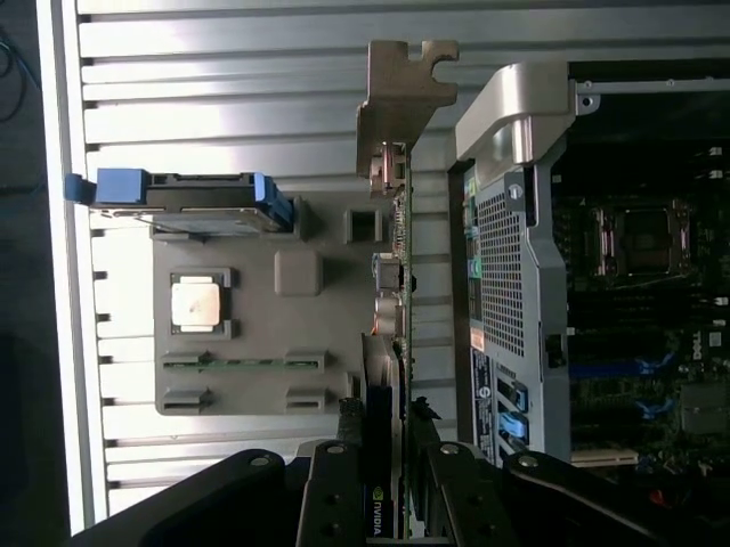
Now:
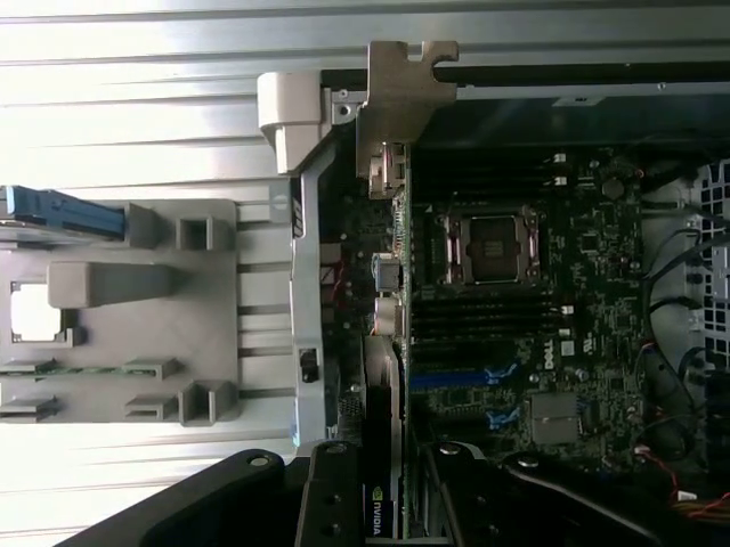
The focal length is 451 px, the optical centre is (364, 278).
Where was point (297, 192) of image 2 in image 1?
[530, 181]
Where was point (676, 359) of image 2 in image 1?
out of view
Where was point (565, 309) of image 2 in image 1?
[719, 300]
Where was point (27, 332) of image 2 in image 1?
[187, 323]
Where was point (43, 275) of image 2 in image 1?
[201, 266]
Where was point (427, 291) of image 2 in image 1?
[579, 283]
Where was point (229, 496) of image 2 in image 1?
on the gripper
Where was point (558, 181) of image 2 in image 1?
[713, 175]
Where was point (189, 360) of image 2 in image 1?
[341, 352]
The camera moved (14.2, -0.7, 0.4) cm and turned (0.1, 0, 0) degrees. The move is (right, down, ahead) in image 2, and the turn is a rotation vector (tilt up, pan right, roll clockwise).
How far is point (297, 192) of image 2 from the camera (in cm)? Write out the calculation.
In image 1: (530, 181)
Lens distortion: small
Corrected for the turn = (530, 181) rotated by (-0.1, 0, 0) degrees = (530, 182)
Parallax in x = 530 - 297 = 233 px
Pixels from centre = 530 - 364 = 166 px
Depth = (focal length * move right - pixels from centre * move ahead) / parallax = (451 * 14.2 - 166 * 0.4) / 233 = (6404.2 - 66.4) / 233 = 6337.8 / 233 = 27.2 cm
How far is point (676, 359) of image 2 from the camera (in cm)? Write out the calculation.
In image 1: out of view, so can't triangulate
Estimated depth: about 42.2 cm
